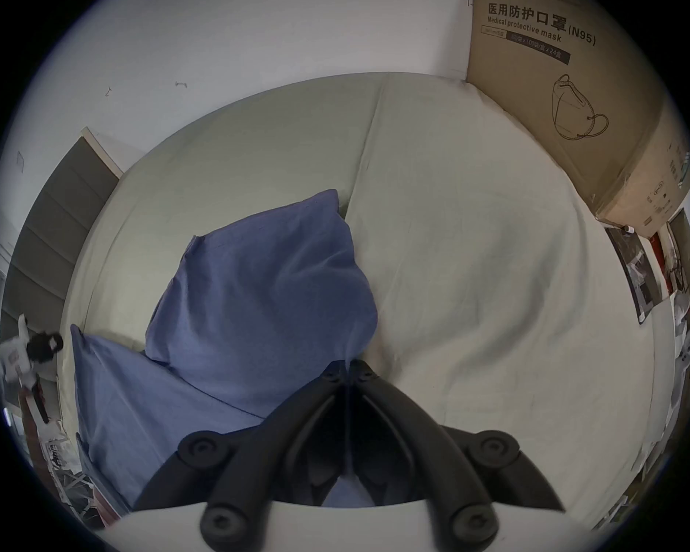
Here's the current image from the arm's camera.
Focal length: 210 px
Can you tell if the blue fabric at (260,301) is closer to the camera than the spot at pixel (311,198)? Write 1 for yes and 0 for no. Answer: 1
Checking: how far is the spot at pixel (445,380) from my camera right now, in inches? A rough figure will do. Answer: About 5 in.
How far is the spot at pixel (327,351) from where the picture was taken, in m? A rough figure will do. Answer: About 0.13 m.
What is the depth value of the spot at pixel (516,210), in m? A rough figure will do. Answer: About 0.17 m.
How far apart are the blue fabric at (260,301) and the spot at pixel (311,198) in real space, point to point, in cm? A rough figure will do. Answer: About 10 cm.
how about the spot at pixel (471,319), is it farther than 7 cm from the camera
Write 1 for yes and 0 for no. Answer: 1
